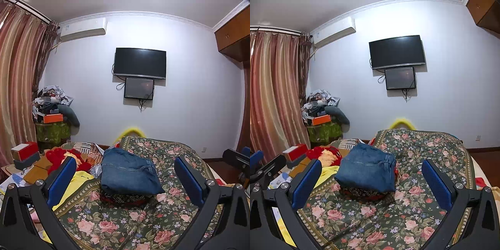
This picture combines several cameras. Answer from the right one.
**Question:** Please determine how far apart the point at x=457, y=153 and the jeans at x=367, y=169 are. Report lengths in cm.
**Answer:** 59.8 cm

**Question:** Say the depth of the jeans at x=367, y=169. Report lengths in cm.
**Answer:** 47.1 cm

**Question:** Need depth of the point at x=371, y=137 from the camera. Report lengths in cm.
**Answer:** 187.0 cm

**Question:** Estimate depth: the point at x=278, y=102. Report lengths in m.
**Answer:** 1.305 m

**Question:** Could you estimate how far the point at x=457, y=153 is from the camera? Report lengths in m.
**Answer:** 0.626 m

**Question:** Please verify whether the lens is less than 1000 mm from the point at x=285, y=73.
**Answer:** no

